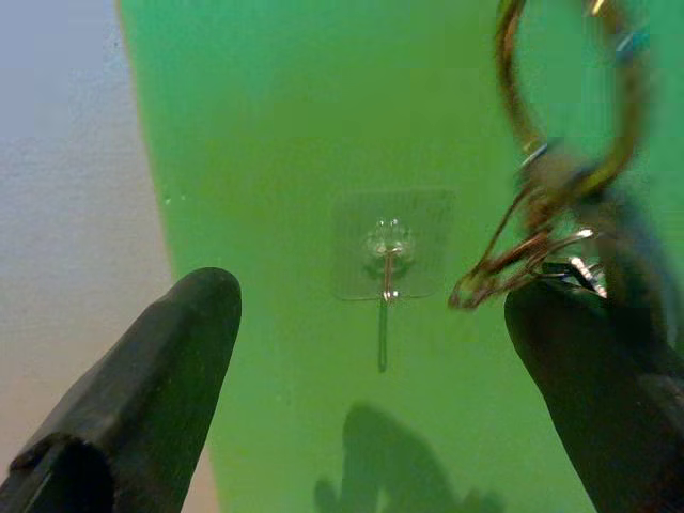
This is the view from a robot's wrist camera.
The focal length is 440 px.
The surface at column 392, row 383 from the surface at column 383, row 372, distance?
~11 mm.
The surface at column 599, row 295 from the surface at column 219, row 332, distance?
~74 mm.
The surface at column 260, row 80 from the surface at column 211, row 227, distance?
~67 mm.
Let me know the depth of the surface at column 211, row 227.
~194 mm.
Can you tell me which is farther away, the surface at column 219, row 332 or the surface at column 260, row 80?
The surface at column 260, row 80.
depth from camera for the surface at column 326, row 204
~192 mm.
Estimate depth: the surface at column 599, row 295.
~84 mm.
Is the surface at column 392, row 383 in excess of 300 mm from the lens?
No.
